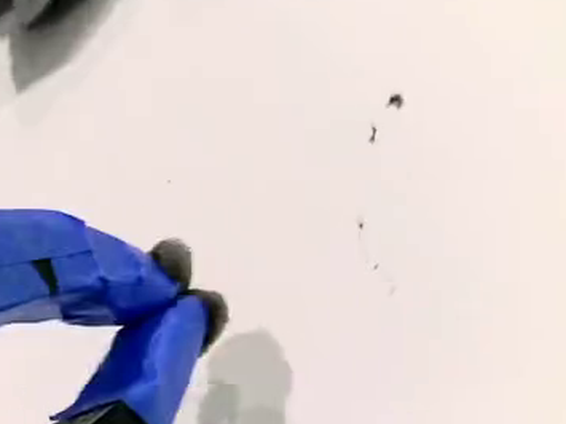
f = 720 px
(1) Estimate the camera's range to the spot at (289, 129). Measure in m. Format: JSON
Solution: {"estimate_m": 0.184}
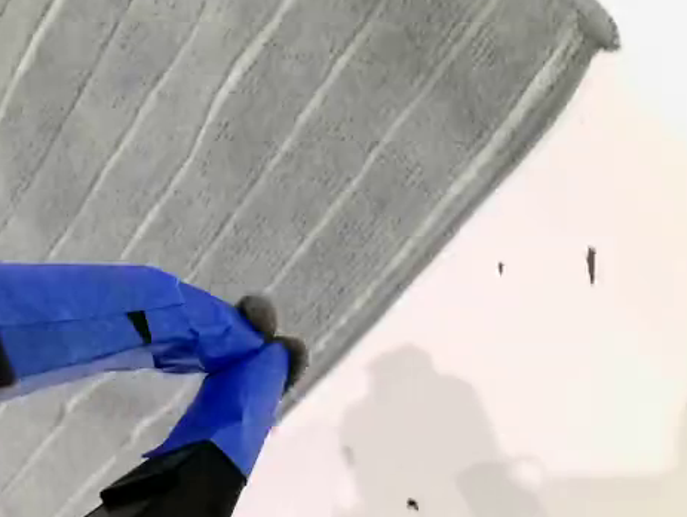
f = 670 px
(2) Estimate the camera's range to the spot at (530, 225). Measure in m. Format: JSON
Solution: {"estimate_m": 0.180}
